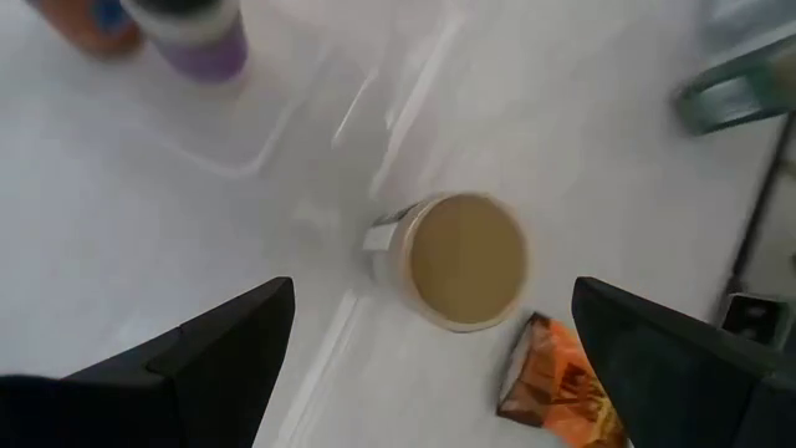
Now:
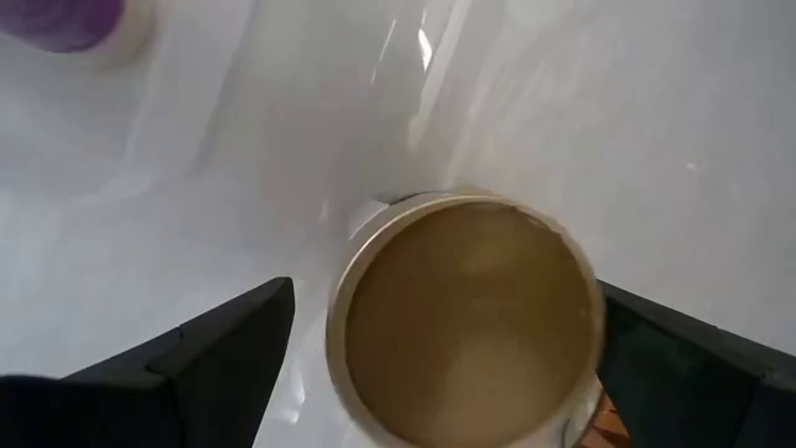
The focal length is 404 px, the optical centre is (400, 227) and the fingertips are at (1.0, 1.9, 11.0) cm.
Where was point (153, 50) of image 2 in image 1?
[247, 90]
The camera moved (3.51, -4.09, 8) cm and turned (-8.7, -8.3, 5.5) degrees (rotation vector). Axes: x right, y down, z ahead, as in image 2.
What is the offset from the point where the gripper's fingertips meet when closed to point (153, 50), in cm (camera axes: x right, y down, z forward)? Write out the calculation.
Same point in image 1: (247, 90)
Lens distortion: small
Corrected for the turn = (247, 90) rotated by (8.7, 8.3, -5.5) degrees = (288, 39)
Parallax in x = 288 - 153 = 135 px
Pixels from centre = 288 - 400 = -112 px
Depth = (focal length * move right - pixels from centre * move ahead) / parallax = (404 * 3.51 - (-112) * 8) / 135 = (1418.04 - (-896)) / 135 = 2314.04 / 135 = 17.1 cm
Right of the camera ≈ -10.6 cm
Down from the camera ≈ -7.6 cm
From the fingertips = (right, down, depth) - fingertips = (-10.6, -7.6, 17.1) - (1.0, 1.9, 11.0) = (-11.6, -9.5, 6.1) cm
Would the fingertips close on that exact spot? no
